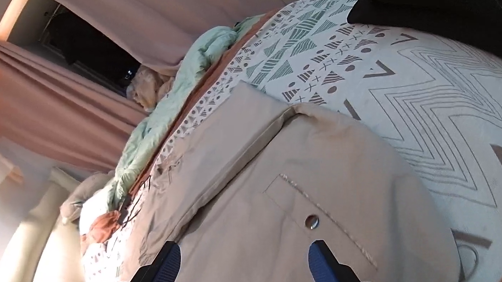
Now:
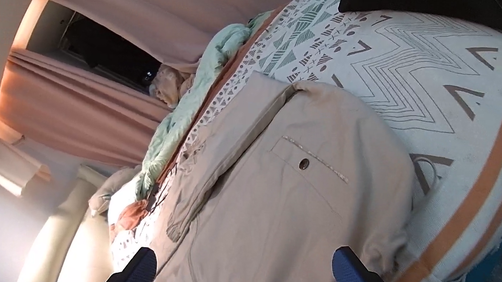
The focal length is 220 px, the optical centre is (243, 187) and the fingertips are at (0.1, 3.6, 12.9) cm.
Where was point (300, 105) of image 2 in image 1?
[302, 134]
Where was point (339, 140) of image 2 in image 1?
[362, 200]
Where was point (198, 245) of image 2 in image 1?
out of view
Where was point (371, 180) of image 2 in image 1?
[404, 266]
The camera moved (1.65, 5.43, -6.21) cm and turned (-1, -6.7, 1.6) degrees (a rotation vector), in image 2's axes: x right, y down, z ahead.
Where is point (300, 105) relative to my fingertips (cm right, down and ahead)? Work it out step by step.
Match in image 1: (302, 134)
Lens distortion: small
With the camera's turn undone = (302, 134) rotated by (1, 6.7, -1.6) degrees = (329, 126)
Parallax in x = 329 - 300 = 29 px
Pixels from centre = 329 - 243 = 86 px
Depth = (focal length · move right - pixels from centre · move ahead) / parallax = (220 · 1.65 - 86 · (-6.21)) / 29 = (363 - (-534.06)) / 29 = 897.06 / 29 = 30.9 cm
Right of the camera ≈ 8.7 cm
Down from the camera ≈ -12.5 cm
From the fingertips = (right, down, depth) - fingertips = (8.7, -12.5, 30.9) - (0.1, 3.6, 12.9) = (8.6, -16.1, 18.0) cm
Between the fingers? no
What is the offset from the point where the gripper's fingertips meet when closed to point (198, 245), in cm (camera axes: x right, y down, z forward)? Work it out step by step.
Match in image 1: out of view, so can't triangulate
Depth ≈ 36.9 cm
Right of the camera ≈ -7.8 cm
Down from the camera ≈ 10.2 cm
From the fingertips = (right, down, depth) - fingertips = (-7.8, 10.2, 36.9) - (0.1, 3.6, 12.9) = (-7.9, 6.6, 24.0) cm
Between the fingers? no
